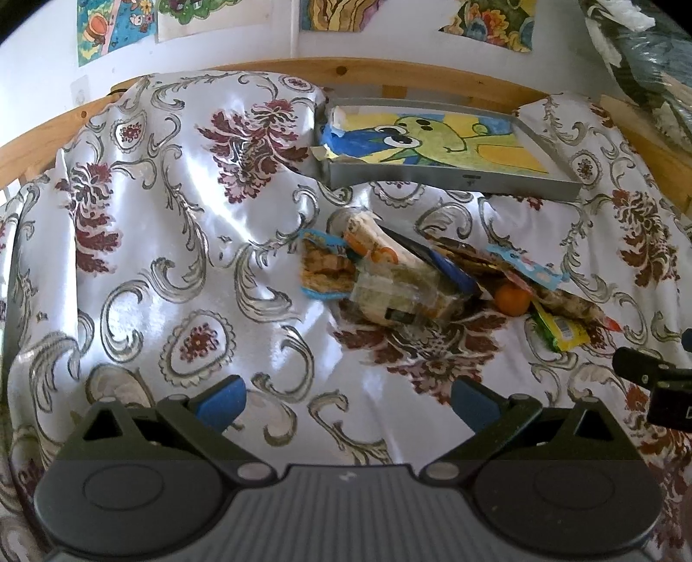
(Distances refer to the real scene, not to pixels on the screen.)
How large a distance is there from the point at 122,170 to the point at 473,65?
2.298ft

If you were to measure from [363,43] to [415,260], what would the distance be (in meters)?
0.543

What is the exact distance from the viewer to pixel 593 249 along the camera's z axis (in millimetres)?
341

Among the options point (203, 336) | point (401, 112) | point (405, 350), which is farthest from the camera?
point (401, 112)

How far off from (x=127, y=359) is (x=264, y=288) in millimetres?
131

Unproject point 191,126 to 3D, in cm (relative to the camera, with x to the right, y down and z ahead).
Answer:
(-19.6, -21.7, 32.2)

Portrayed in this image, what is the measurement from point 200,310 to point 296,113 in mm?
309

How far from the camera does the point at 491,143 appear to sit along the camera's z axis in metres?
0.453

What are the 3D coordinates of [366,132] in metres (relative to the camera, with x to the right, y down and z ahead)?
(0.027, -0.262, 0.452)

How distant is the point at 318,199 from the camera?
1.061 feet

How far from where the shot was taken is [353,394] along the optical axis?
21.6 centimetres

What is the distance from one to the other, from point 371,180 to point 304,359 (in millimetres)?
210

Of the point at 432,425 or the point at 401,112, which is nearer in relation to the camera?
the point at 432,425

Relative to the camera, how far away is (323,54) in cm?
51.2

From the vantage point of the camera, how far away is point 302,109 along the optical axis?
401mm

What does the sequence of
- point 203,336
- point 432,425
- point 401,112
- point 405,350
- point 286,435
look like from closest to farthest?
point 286,435, point 432,425, point 203,336, point 405,350, point 401,112

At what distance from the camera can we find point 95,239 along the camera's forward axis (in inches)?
8.94

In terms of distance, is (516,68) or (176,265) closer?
(176,265)

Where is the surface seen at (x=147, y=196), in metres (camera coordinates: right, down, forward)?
(-0.222, -0.115, 0.290)

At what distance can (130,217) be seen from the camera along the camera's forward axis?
0.265 m

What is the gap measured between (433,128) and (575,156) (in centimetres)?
26.0

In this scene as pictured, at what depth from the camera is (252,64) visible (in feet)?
1.514

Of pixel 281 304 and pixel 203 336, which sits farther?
pixel 281 304
